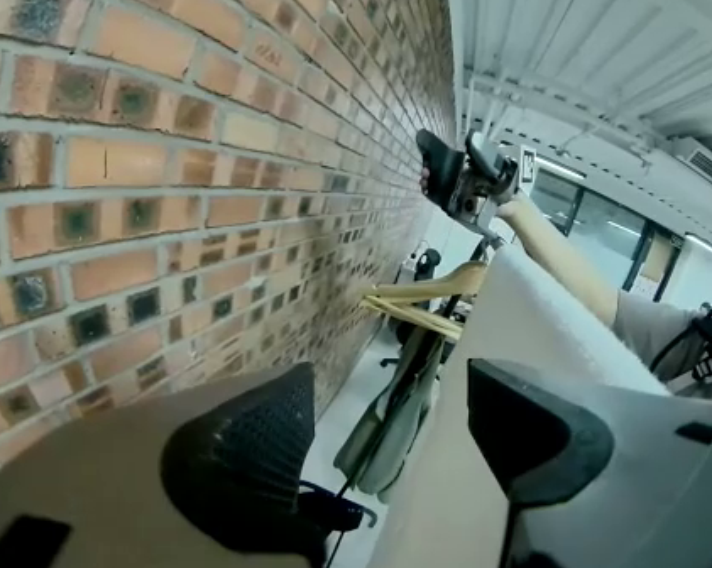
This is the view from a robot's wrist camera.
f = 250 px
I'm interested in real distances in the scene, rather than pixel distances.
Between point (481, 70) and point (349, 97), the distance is 89.7 inches.
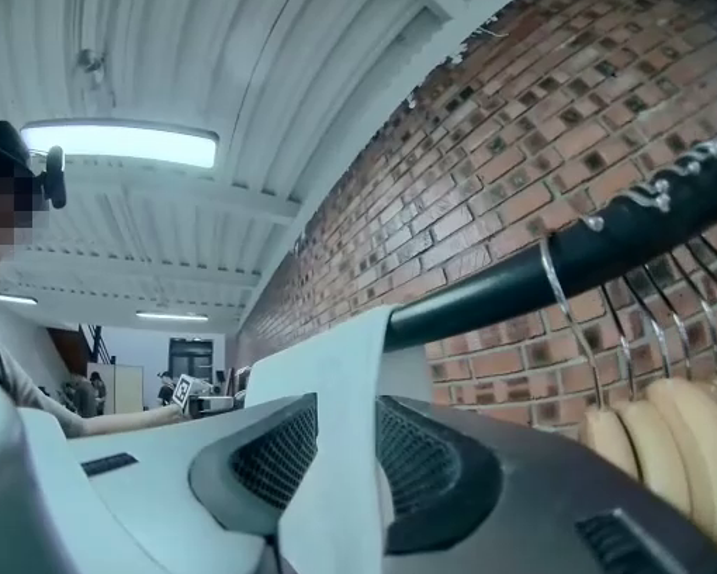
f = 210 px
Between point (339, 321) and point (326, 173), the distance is 35.5 inches.
